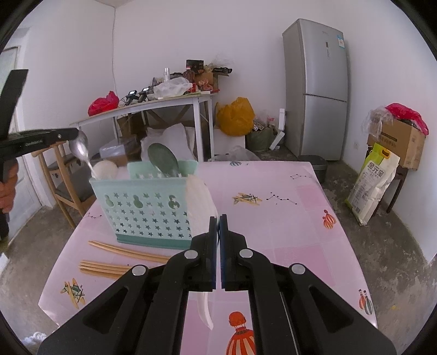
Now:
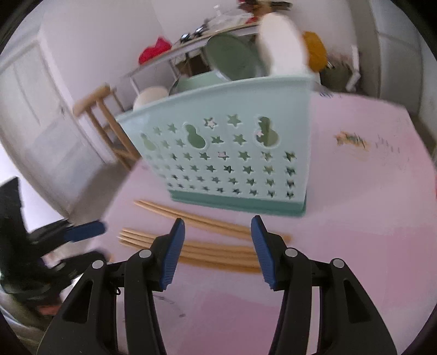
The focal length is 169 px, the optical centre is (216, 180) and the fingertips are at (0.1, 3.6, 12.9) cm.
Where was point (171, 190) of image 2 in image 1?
[117, 234]
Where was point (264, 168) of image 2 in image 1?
[174, 220]
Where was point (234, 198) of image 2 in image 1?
[159, 239]
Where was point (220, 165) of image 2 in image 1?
[150, 218]
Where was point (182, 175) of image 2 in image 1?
[127, 224]
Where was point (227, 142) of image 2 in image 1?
[154, 206]
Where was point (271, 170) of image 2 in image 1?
[178, 221]
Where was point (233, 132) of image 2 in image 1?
[157, 201]
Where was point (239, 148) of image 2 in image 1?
[160, 209]
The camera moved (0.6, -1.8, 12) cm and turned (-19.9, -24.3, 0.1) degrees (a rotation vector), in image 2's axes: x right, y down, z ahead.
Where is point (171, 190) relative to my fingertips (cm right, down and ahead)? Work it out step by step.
Match in image 1: (117, 234)
Lens distortion: too large to triangulate
Depth by eye ≈ 22.0 cm
Right of the camera ≈ -6.1 cm
Down from the camera ≈ 1.3 cm
From the fingertips = (right, down, depth) - fingertips = (-6.1, 1.3, 22.0) - (0.1, 3.6, 12.9) = (-6.2, -2.3, 9.1) cm
Between the fingers? no
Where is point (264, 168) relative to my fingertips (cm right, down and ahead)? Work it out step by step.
Match in image 1: (174, 220)
Lens distortion: too large to triangulate
Depth by eye ≈ 13.5 cm
Right of the camera ≈ 4.0 cm
Down from the camera ≈ -1.0 cm
From the fingertips = (right, down, depth) - fingertips = (4.0, -1.0, 13.5) - (0.1, 3.6, 12.9) = (3.9, -4.6, 0.6) cm
Between the fingers? no
